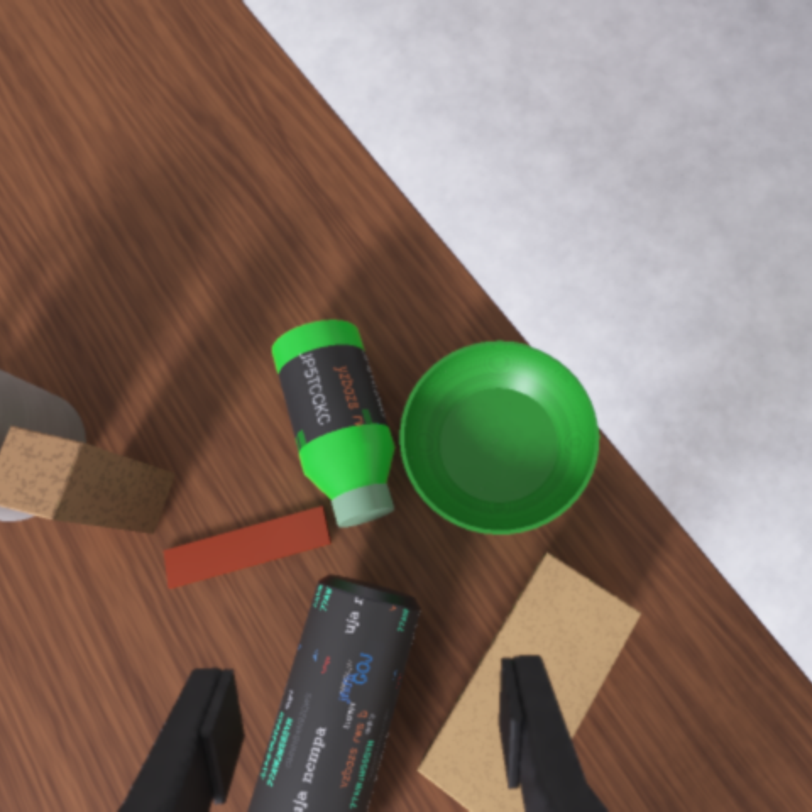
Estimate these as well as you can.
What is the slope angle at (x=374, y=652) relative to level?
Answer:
about 32°
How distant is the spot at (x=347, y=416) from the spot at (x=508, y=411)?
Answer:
about 9.2 centimetres
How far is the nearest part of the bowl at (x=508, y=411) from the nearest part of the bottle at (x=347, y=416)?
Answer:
about 0.5 centimetres
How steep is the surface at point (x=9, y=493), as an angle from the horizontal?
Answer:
about 0°
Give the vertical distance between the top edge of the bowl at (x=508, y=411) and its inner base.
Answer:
about 2.4 centimetres
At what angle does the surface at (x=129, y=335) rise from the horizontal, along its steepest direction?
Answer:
about 0°
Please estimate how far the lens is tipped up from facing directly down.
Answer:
about 18°
